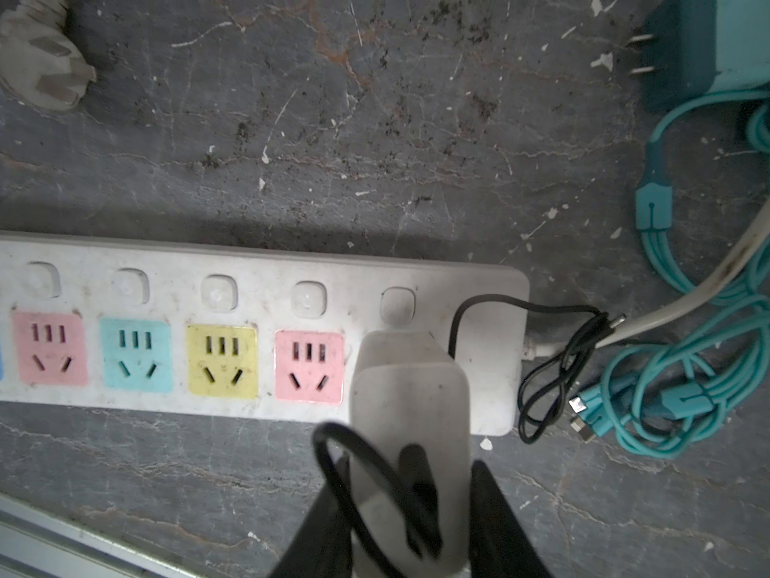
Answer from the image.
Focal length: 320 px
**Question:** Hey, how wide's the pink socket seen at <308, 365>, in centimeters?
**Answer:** ~3.3 cm.

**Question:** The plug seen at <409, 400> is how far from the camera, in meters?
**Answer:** ~0.079 m.

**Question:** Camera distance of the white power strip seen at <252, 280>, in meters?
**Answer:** ~0.150 m.

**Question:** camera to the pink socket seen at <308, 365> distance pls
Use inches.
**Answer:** ~6.1 in.

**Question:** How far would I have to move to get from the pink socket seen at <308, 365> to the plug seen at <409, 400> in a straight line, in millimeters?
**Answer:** ~92 mm.

